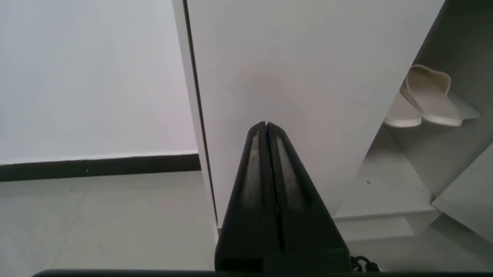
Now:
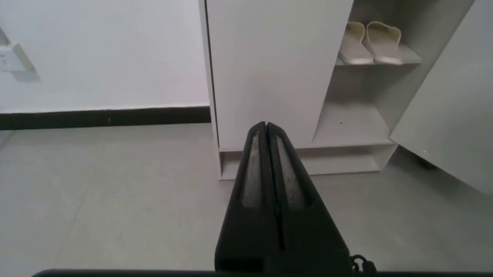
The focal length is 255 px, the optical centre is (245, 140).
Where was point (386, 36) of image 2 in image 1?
[428, 81]
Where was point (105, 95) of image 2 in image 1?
[80, 143]
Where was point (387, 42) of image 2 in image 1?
[432, 90]
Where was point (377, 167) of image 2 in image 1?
[412, 232]
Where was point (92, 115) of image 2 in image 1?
[65, 165]
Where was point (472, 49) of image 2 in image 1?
out of view
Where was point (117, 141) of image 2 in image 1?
[95, 196]
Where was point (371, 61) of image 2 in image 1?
[420, 123]
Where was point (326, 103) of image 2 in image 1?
hidden
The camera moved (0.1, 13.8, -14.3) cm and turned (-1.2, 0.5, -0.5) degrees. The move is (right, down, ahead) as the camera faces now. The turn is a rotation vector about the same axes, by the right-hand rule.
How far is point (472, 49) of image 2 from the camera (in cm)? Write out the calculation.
Match in image 1: out of view, so can't triangulate
Depth by eye ≈ 47.6 cm
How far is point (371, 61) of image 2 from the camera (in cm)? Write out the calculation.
Match in image 1: (420, 123)
Lens distortion: small
Corrected for the turn = (420, 123) rotated by (1.2, -0.5, 0.5) degrees = (417, 119)
Disparity in y = 119 - 61 = 58 px
Pixels from centre = 119 - 140 = -21 px
Depth = (focal length · move down - pixels from centre · move ahead) / disparity = (255 · 13.8 - (-21) · (-14.3)) / 58 = (3519 - 300.3) / 58 = 3218.7 / 58 = 55.5 cm
